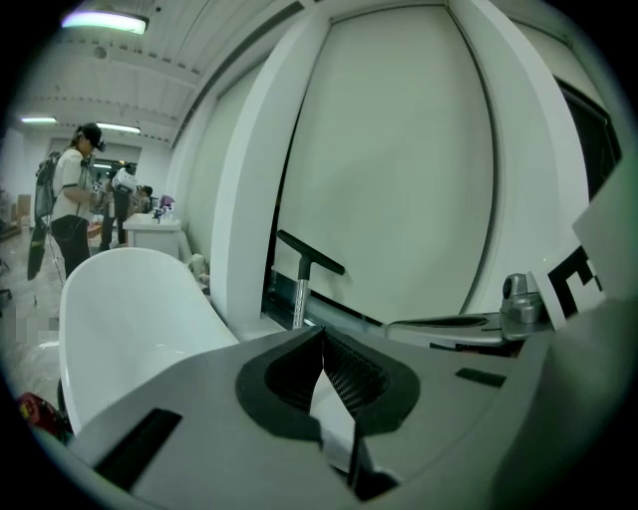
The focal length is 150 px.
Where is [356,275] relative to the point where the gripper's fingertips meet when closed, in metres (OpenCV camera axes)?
(0.114, 0.022, 0.396)

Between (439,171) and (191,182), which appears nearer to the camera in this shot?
(439,171)

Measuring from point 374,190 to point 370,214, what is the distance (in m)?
0.081

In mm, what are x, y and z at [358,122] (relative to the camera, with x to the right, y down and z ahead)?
(142, -500, 454)

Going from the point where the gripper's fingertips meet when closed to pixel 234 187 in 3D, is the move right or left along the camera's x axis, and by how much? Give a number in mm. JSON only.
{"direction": "left", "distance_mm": 341}

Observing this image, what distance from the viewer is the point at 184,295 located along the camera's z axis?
2.060 feet

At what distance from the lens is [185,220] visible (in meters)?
1.434

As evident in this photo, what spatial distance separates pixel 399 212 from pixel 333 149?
35.0cm

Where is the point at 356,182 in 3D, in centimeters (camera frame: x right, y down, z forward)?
(12.2, -24.4, 48.4)

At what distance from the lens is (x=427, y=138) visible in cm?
34.9

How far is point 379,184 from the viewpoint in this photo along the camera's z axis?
446 mm

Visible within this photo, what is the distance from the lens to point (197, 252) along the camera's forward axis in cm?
122.2

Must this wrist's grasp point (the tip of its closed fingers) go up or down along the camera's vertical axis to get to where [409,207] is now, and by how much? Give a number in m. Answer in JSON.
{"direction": "up", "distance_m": 0.192}

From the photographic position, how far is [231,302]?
597 mm

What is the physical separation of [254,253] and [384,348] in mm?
669

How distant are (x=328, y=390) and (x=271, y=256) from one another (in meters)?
0.633

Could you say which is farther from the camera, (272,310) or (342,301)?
(272,310)

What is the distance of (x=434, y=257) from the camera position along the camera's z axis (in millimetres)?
379

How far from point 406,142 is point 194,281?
112.2cm

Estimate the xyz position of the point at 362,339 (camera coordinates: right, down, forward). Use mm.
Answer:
(25, 51, 81)

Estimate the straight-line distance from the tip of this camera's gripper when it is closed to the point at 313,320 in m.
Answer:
0.792

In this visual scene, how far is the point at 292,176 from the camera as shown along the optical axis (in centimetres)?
62.5

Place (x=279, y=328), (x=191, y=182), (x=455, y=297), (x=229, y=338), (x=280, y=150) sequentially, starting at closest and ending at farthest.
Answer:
(x=455, y=297) < (x=229, y=338) < (x=280, y=150) < (x=279, y=328) < (x=191, y=182)

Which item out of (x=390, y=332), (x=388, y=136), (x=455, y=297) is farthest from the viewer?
(x=388, y=136)

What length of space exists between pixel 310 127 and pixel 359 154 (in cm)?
29.9

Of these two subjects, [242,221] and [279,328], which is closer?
[242,221]

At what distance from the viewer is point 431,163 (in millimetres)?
357
